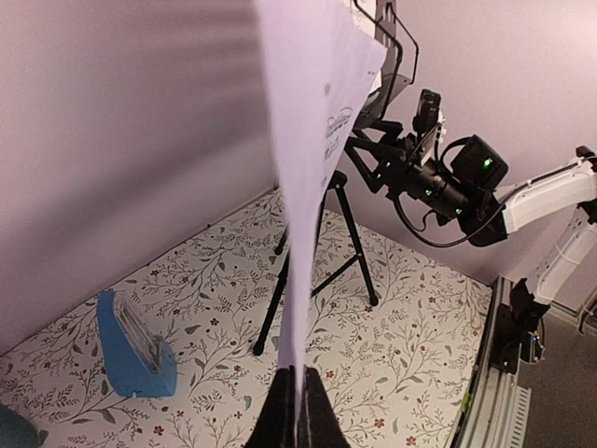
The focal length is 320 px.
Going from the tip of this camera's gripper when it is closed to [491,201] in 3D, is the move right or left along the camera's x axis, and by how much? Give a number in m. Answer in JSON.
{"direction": "right", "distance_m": 0.282}

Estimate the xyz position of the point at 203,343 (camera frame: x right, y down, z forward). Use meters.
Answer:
(-0.168, 0.226, 0.533)

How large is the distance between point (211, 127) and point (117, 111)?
251mm

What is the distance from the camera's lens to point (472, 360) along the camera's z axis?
0.534 m

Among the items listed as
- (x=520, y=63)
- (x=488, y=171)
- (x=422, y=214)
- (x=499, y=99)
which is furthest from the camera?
(x=422, y=214)

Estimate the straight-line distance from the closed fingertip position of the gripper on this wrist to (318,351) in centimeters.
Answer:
49.2

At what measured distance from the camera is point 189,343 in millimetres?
530

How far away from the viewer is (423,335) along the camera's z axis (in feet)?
1.929

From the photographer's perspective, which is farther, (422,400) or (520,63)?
(520,63)

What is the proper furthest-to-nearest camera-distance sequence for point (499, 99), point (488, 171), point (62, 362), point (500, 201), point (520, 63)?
1. point (499, 99)
2. point (520, 63)
3. point (62, 362)
4. point (500, 201)
5. point (488, 171)

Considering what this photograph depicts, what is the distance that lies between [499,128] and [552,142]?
134 mm

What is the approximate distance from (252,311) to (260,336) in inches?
3.86

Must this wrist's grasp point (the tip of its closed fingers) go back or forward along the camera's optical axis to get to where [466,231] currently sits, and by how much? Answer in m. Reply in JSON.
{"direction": "forward", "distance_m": 0.324}

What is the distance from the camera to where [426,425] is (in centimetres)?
42.7

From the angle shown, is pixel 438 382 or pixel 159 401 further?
pixel 438 382

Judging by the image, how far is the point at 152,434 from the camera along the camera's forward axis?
37.7 centimetres

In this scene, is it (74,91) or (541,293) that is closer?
(74,91)

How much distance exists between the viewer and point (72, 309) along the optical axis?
540 millimetres

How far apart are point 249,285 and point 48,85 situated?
54.4cm

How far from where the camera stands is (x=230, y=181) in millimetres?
844

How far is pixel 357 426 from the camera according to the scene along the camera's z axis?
0.429m

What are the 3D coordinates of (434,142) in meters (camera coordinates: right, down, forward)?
(0.172, -0.096, 0.363)

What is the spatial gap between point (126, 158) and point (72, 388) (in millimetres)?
439

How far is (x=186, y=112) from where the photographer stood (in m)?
0.625

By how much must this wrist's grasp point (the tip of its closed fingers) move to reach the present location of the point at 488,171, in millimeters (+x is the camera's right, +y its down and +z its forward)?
(257, -117, 276)

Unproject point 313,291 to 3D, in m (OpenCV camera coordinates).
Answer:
(0.038, 0.151, 0.658)

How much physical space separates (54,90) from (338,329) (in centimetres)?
66.1
